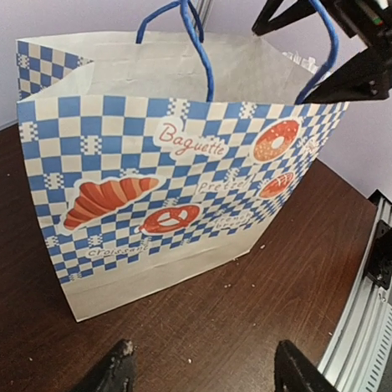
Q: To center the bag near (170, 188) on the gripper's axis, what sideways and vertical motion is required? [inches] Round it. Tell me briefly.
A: 1 in left and 1 in up, roughly.
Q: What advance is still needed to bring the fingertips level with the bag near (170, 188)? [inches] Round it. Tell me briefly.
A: Around 5 in to go.
